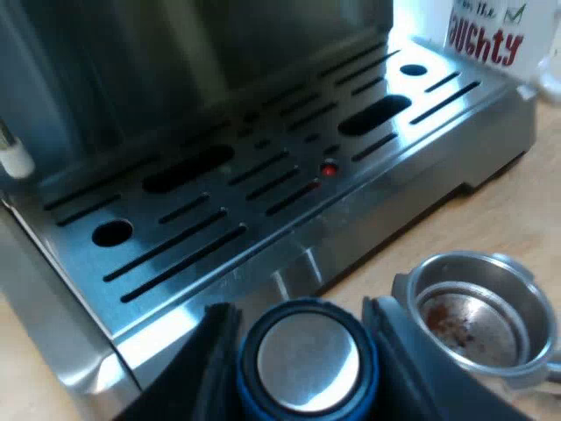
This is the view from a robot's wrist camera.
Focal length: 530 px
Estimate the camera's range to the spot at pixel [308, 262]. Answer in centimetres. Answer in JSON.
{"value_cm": 25.6}

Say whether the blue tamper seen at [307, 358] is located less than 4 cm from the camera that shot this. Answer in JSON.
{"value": false}

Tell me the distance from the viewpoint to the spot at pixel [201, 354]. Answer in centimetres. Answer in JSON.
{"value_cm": 9.2}

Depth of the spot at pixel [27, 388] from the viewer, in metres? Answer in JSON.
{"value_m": 0.263}

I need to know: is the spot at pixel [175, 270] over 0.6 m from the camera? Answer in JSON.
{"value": false}

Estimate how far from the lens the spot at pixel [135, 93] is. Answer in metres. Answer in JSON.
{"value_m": 0.291}

